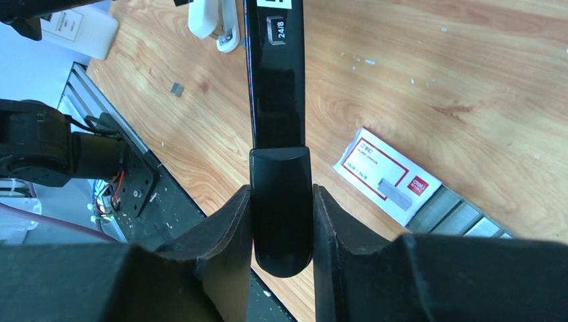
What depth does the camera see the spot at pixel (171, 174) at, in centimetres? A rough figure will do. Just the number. 36
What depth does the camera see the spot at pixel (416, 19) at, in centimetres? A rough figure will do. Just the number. 21
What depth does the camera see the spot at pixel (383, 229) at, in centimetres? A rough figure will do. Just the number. 21
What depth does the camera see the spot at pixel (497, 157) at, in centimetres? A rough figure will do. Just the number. 18
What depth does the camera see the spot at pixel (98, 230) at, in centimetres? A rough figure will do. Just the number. 44
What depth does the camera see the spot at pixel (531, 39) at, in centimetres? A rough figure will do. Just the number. 17
